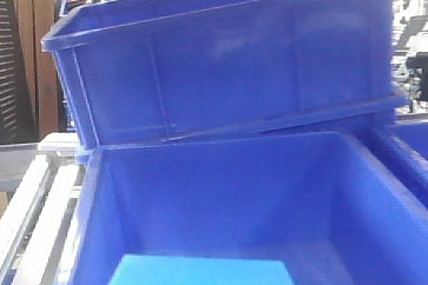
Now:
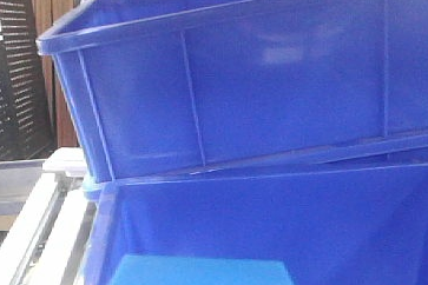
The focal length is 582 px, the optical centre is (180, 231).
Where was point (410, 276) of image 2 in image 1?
[325, 218]
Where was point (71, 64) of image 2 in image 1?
[66, 59]
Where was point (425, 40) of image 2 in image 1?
[327, 40]
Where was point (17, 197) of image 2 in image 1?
[14, 175]
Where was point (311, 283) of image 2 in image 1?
[252, 225]
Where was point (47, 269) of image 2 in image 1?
[47, 222]
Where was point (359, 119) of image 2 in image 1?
[282, 99]
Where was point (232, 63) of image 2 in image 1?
[187, 57]
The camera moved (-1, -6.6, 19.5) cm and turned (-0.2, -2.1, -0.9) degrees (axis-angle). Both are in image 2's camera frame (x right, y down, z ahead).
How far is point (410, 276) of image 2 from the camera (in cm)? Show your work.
Match in image 1: (325, 218)
Lens distortion: small
Corrected for the turn = (325, 218) rotated by (0.2, 2.1, 0.9) degrees = (348, 218)
Shift in x = 348 - 410 = -62 px
Pixels from centre = 348 - 180 = 168 px
Depth = (focal length · move right - pixels from centre · move ahead) / shift = (582 · (-1) - 168 · 19.5) / (-62) = (-582 - 3276) / (-62) = -3858 / (-62) = 62.2 cm
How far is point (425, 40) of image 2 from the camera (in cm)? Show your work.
Match in image 1: (327, 40)
Lens distortion: small
Corrected for the turn = (327, 40) rotated by (0.2, 2.1, 0.9) degrees = (353, 38)
Shift in x = 353 - 425 = -72 px
Pixels from centre = 353 - 180 = 173 px
Depth = (focal length · move right - pixels from centre · move ahead) / shift = (582 · (-1) - 173 · 19.5) / (-72) = (-582 - 3373.5) / (-72) = -3955.5 / (-72) = 54.9 cm
